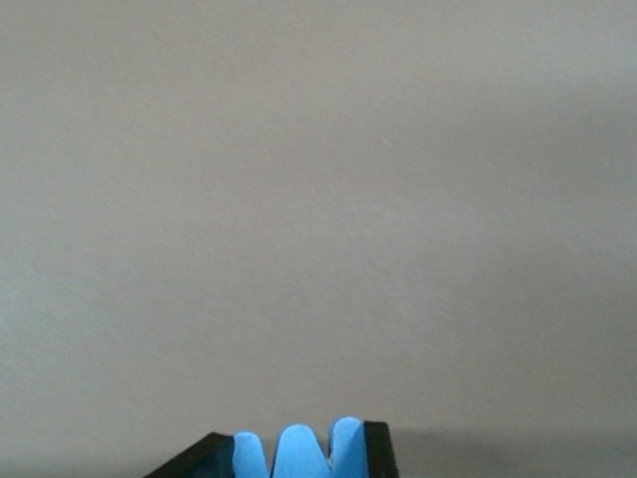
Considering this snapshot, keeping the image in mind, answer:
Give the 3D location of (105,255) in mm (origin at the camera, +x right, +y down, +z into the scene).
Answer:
(-80, 6, 205)

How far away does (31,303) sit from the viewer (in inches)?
7.82

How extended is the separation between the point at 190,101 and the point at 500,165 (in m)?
0.131

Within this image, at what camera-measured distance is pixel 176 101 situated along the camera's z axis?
0.225 m

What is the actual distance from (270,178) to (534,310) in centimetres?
11.7

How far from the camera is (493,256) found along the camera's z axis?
0.216 meters

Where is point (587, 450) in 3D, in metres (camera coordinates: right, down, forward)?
(0.101, 0.080, 0.197)

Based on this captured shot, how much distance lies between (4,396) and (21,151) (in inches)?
3.67

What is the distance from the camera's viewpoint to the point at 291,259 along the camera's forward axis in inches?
8.26

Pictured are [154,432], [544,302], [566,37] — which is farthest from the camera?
[566,37]

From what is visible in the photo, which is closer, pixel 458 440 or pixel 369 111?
pixel 458 440

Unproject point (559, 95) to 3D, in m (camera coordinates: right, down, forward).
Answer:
(0.106, -0.063, 0.237)

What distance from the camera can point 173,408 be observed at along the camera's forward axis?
0.631 feet

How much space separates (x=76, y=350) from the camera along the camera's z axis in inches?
7.69

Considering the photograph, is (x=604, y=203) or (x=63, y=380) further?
(x=604, y=203)

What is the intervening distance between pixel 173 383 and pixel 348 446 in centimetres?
7.6

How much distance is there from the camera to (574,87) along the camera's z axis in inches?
9.41

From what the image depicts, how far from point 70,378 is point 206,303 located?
0.054 m

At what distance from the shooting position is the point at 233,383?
19.6 centimetres

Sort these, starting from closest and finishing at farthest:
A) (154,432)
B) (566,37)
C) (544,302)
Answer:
1. (154,432)
2. (544,302)
3. (566,37)

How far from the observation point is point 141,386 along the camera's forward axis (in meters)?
0.194

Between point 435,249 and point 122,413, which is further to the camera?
point 435,249

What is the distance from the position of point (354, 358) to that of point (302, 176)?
0.075m
